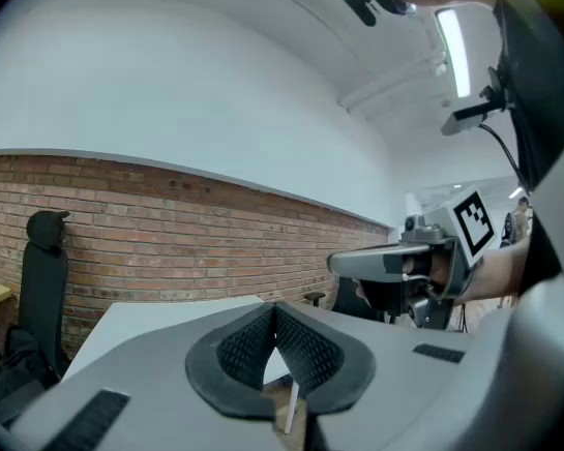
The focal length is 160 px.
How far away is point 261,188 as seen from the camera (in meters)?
0.92

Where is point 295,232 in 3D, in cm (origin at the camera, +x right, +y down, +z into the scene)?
(10.2, 5.0, 117.4)

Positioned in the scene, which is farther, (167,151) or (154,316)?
(167,151)

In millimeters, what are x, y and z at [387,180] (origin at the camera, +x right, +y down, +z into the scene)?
(1875, -809, 2453)

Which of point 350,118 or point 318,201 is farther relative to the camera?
point 350,118

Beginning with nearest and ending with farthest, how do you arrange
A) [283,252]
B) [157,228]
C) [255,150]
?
[157,228]
[255,150]
[283,252]

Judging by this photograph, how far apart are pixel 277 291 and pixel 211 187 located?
794mm

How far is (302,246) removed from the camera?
47.68 inches

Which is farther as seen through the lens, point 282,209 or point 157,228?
point 282,209

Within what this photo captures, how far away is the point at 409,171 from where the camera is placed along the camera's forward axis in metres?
2.61

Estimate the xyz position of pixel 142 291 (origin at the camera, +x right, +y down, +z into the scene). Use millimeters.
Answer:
(-657, 307, 548)

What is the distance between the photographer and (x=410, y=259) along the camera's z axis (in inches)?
5.21

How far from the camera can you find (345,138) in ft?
5.06

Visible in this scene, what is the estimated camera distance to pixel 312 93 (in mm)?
1263

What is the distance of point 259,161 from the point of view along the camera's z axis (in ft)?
2.80

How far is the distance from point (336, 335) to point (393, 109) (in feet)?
10.27

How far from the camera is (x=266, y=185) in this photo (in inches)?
34.52

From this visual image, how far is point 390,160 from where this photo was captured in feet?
9.10

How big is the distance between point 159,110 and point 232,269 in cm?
91.2

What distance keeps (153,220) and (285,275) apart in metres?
0.88

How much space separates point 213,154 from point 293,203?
66.5 cm

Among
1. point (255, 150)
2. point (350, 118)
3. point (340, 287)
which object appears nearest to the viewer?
point (255, 150)

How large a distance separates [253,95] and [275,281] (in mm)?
1262
